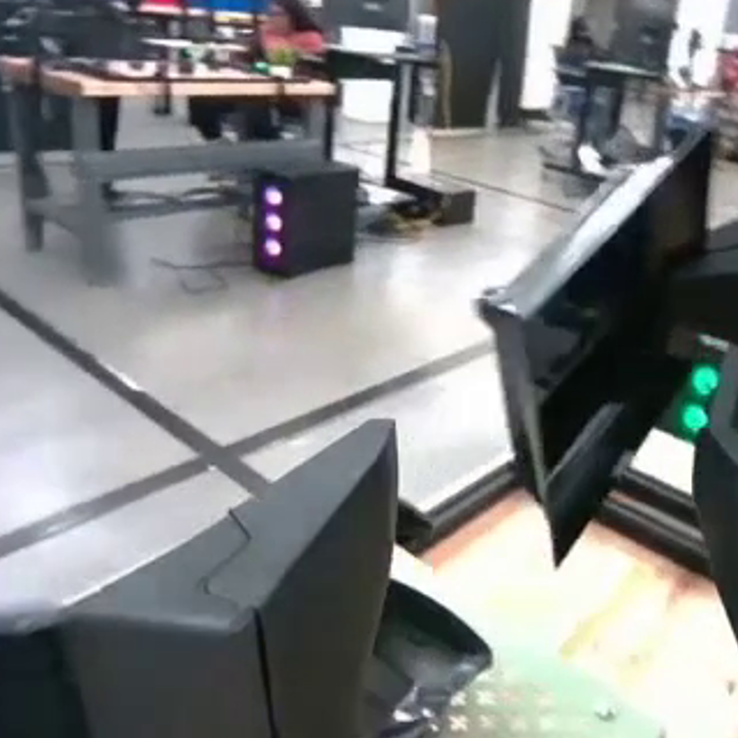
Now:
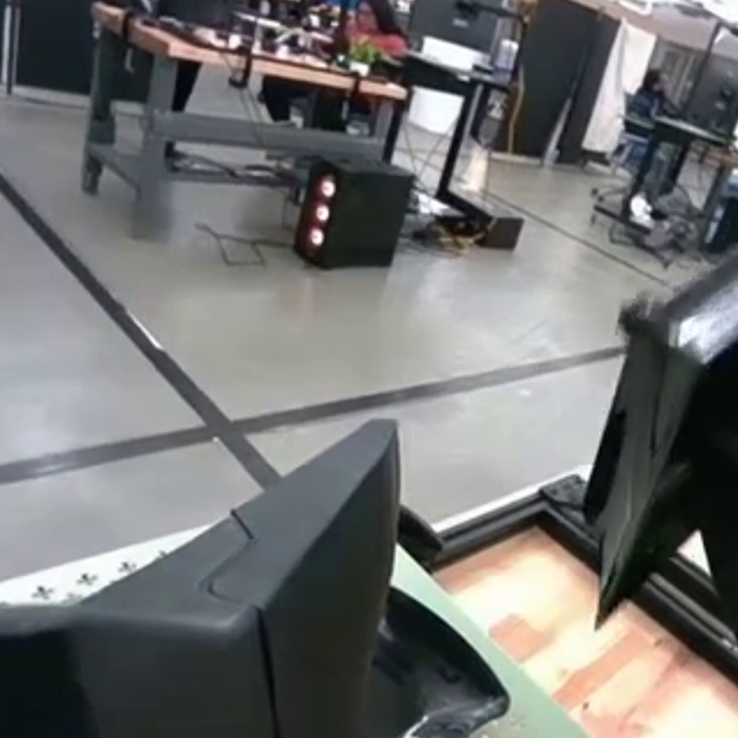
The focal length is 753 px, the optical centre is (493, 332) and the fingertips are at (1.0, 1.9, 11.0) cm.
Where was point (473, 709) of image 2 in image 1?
[451, 668]
